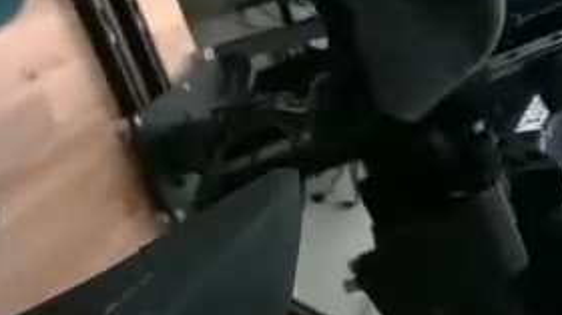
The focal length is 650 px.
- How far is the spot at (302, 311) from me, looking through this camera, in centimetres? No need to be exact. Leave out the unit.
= 77
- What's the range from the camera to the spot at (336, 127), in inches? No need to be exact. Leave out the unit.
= 11
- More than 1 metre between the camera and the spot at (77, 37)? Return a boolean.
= false
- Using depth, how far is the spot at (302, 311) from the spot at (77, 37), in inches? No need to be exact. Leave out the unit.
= 15
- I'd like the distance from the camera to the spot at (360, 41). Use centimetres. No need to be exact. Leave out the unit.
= 24
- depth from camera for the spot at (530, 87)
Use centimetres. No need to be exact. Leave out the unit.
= 25
